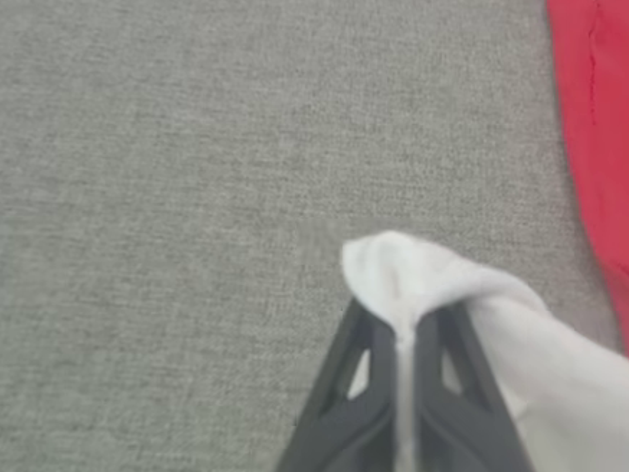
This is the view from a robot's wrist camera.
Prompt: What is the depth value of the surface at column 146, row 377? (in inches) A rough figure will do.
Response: Approximately 6 inches.

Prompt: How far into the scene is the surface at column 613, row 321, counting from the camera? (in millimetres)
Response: The depth is 157 millimetres.

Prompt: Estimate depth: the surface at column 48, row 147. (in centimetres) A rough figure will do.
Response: The surface at column 48, row 147 sits about 20 centimetres away.

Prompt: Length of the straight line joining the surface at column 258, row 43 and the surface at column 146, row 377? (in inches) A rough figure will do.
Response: My estimate is 5 inches.

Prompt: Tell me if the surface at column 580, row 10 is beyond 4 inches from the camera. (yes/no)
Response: yes

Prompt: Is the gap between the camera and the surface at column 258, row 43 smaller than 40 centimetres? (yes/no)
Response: yes

